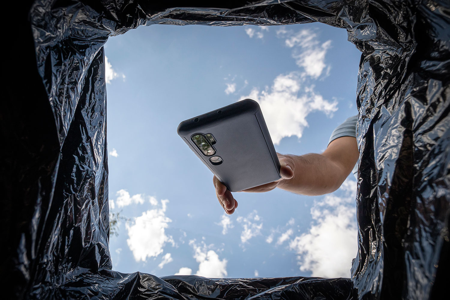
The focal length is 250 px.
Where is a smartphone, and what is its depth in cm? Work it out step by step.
Location: (233, 145)
Endpoints: (194, 117), (279, 178)
Apparent size = √((279 - 194)² + (178 - 117)²) = 105 px
Real size ≈ 12.5 cm
Distance from the camera = focal length × real size / apparent size = 250 × 12.5 / 105 = 29.8 cm
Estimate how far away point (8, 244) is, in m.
0.18
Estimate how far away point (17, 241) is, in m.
0.19
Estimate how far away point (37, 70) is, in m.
0.19
